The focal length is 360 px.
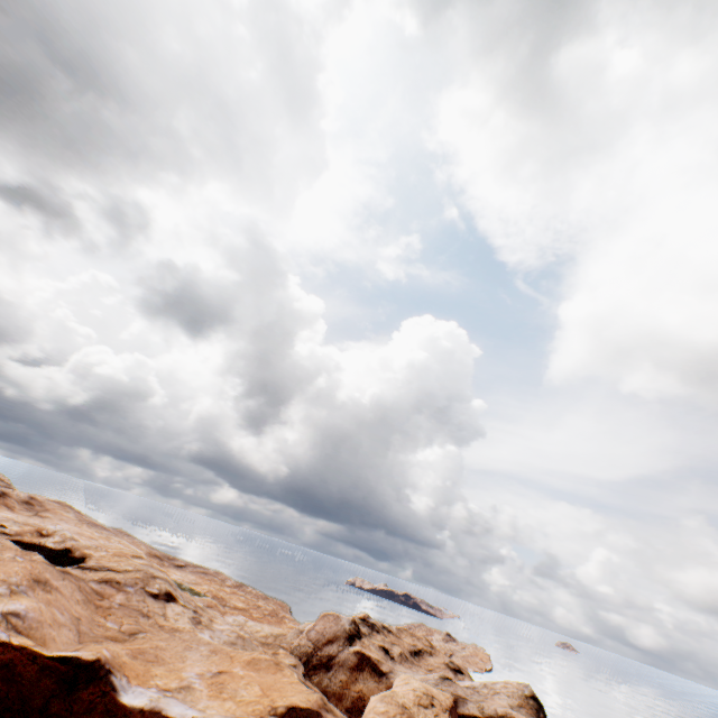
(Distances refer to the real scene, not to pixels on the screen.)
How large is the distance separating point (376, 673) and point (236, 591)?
26522 mm

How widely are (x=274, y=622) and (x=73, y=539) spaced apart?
2705 centimetres

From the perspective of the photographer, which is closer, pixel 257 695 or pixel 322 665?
pixel 257 695

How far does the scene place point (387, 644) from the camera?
41688 mm

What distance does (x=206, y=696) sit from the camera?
2045 centimetres

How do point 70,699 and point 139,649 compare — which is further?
point 139,649

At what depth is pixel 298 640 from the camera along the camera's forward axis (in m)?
39.7

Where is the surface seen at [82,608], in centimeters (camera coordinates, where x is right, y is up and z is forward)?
(-1874, -1692, 2433)

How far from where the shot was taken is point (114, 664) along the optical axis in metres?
18.7

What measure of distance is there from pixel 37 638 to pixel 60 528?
66.3 feet

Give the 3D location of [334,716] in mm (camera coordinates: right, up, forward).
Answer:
(-1511, -22379, 22484)

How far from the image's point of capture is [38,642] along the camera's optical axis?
1886cm

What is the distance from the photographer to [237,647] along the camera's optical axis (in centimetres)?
3088

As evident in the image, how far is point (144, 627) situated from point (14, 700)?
958 cm

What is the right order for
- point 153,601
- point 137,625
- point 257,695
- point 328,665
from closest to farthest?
point 257,695, point 137,625, point 153,601, point 328,665

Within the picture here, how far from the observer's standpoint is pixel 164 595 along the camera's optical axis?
3138 cm

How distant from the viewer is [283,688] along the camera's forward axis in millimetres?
23453

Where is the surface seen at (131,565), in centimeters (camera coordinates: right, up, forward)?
(-2063, -1879, 3259)

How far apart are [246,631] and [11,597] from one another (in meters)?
28.2

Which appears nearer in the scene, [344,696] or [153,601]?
[153,601]

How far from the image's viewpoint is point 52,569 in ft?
80.0

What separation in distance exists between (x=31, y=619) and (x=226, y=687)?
11526 mm

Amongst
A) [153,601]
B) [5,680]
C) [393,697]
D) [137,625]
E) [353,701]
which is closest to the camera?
[5,680]
